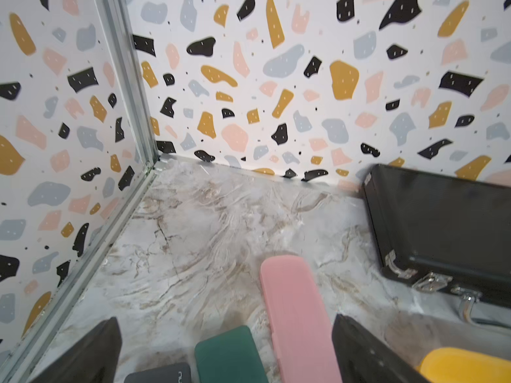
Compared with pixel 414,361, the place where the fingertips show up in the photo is higher.
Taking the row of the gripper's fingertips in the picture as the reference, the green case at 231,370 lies below it.
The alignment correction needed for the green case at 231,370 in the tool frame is 0.005 metres to the right and 0.172 metres down.
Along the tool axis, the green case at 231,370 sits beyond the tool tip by 0.076 metres.
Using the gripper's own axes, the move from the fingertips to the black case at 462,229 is 0.346 metres to the right, 0.088 metres down and 0.209 metres forward.
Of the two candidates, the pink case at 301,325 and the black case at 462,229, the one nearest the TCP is the pink case.
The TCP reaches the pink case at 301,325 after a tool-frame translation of 0.096 metres to the right, 0.170 metres down and 0.125 metres forward.
